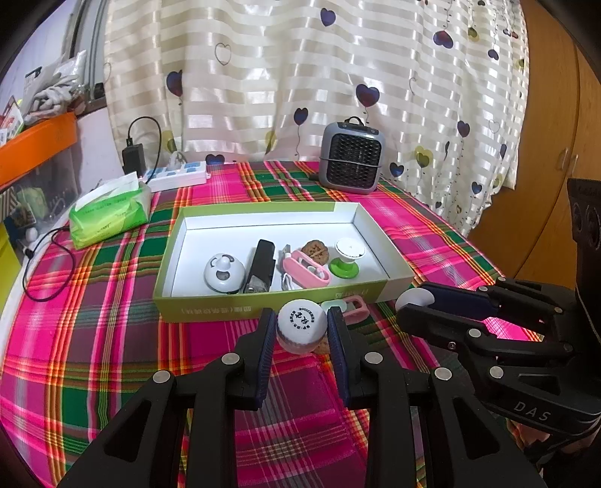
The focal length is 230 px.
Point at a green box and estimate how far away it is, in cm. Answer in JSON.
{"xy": [205, 231], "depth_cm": 28.0}
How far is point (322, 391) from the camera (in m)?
0.151
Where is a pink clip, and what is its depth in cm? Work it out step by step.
Position in the image: (293, 266)
Endpoints: (298, 283), (313, 261)
Span in the image = √((313 - 298)² + (283 - 261)²) = 27 px
Actual span ≈ 2.7 cm
Distance = focal length × actual span / span in the image = 230 × 2.7 / 27 = 23.0 cm
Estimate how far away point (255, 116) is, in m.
0.442
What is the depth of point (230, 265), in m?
0.213
